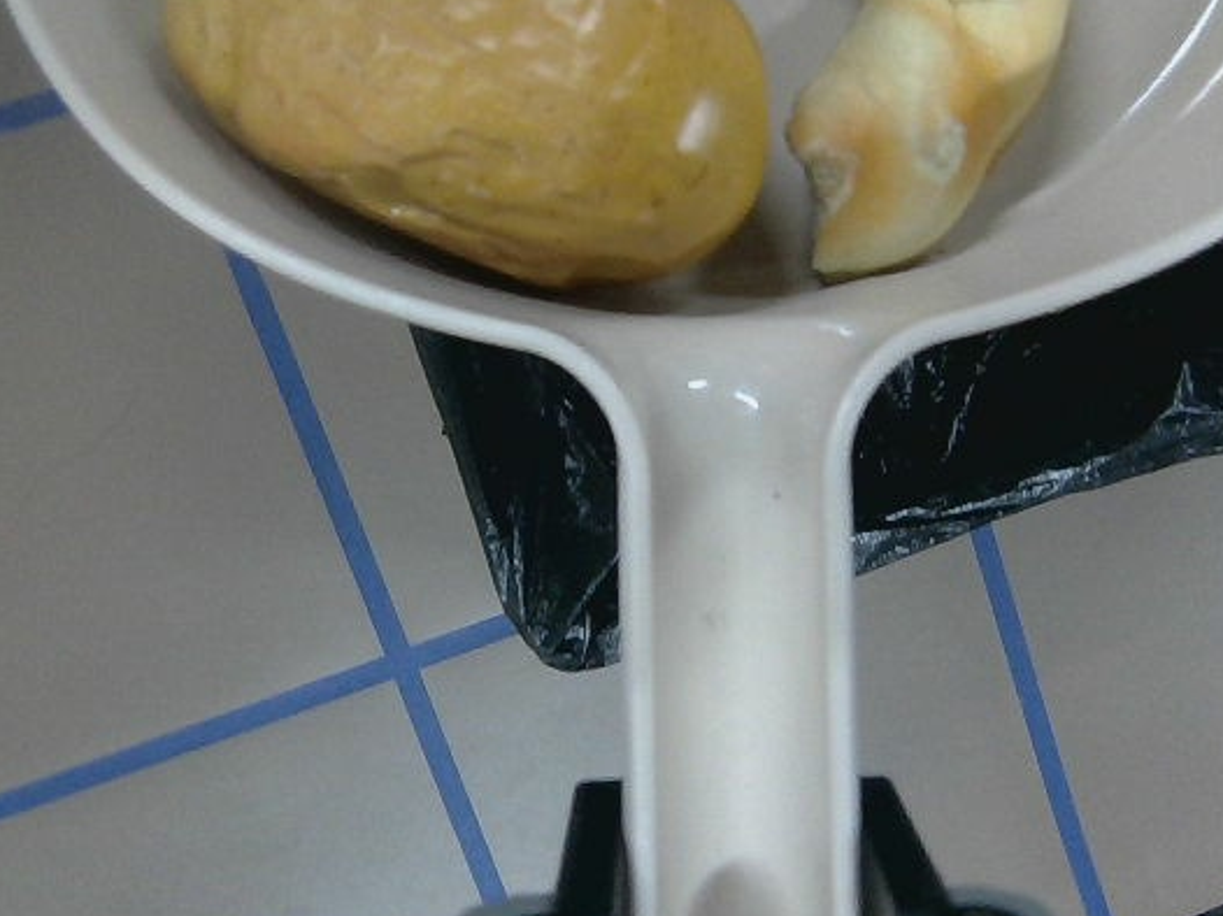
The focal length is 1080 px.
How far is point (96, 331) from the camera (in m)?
0.39
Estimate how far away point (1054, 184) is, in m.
0.18
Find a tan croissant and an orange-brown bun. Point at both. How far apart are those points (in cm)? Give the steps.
Tan croissant: at (942, 66), depth ≈ 16.5 cm
Orange-brown bun: at (466, 87), depth ≈ 15.3 cm
Gap across the image ≈ 7.1 cm
Depth gap = 16.5 - 15.3 = 1.2 cm
Straight-line distance = √(gap across the image² + depth gap²) = √(7.1² + 1.2²) = 7.2 cm
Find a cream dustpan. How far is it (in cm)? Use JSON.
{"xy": [733, 505], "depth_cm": 13.7}
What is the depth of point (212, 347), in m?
0.40
